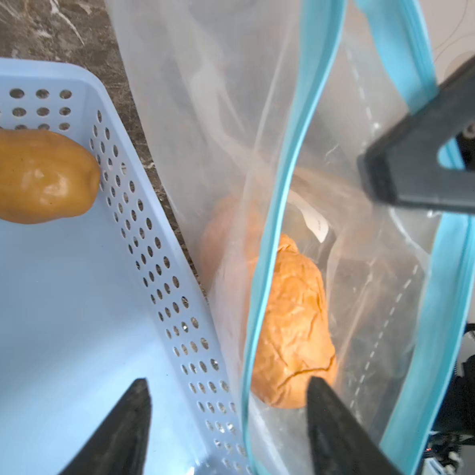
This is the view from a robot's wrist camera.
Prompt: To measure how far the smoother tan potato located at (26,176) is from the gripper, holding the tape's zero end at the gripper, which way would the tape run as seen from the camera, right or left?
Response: left

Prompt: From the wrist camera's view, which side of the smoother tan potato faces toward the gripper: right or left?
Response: right

